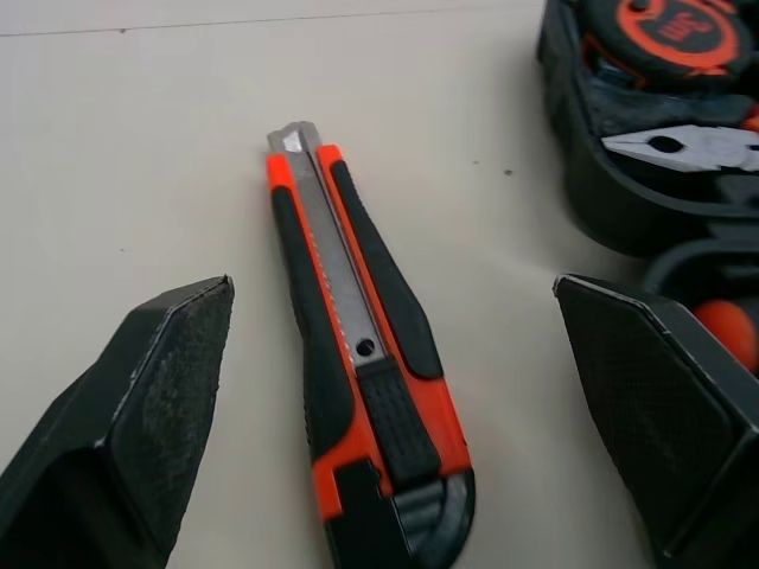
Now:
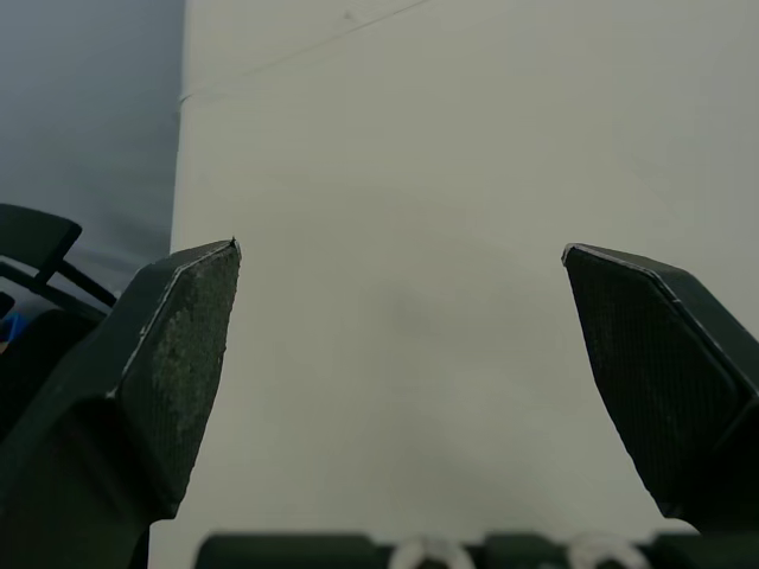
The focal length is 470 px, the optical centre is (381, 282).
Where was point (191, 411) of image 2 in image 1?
on the gripper
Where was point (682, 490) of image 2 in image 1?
on the gripper
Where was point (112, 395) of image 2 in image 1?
on the gripper
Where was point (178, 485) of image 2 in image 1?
on the gripper
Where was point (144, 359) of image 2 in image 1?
on the gripper
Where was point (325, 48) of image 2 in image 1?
out of view
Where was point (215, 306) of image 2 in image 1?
on the gripper
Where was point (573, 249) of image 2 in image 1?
on the gripper
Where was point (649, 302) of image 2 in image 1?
on the gripper
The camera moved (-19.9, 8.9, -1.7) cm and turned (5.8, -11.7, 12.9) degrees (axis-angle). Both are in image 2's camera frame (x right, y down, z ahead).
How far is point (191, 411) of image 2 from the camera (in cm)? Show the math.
Same point in image 1: it moves with the camera, so can't triangulate
Estimated depth: about 7.1 cm
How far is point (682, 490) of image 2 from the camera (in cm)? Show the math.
Same point in image 1: it moves with the camera, so can't triangulate
Estimated depth: about 6.4 cm
